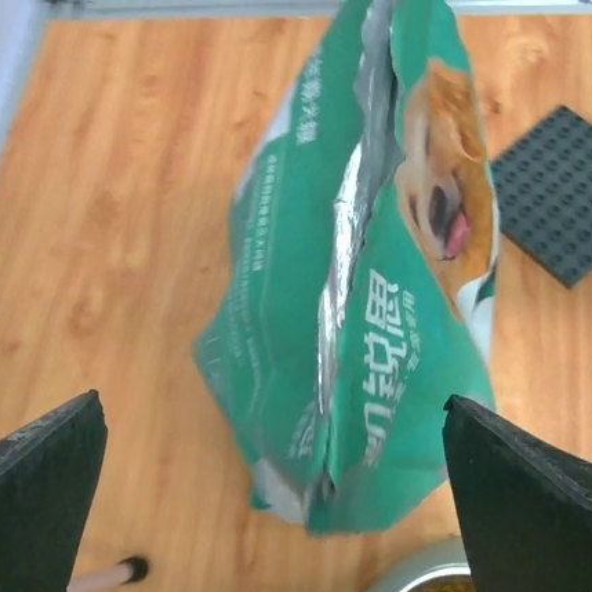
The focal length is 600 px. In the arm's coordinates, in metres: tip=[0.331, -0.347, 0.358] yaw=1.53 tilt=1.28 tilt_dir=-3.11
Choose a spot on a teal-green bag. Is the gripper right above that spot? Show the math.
Teal-green bag: pixel (340, 348)
Where the gripper would land: (375, 519)
Gap right in the picture ~ 0.019 m (measured in the arm's xy plane; from this camera angle, the point appears left of the landing spot)
Gap up in the picture ~ 0.012 m
Picture right, in the arm's axes = (cos(yaw), sin(yaw)) = (cos(1.53), sin(1.53)) = (0.041, 0.999)
Picture up, in the arm's axes = (-sin(yaw), cos(yaw)) = (-0.999, 0.041)
Move = gap right * picture right + gap up * picture up = 0.019 * (0.041, 0.999) + 0.012 * (-0.999, 0.041) = (-0.011, 0.019) m
Goal = tip + move = (0.331, -0.347) + (-0.011, 0.019) = (0.320, -0.328) m
Length of the move = sqrt((-0.011)**2 + 0.019**2) = 0.022 m
Lined up (within 0.02 m)? 0.022 >= 0.02, so no
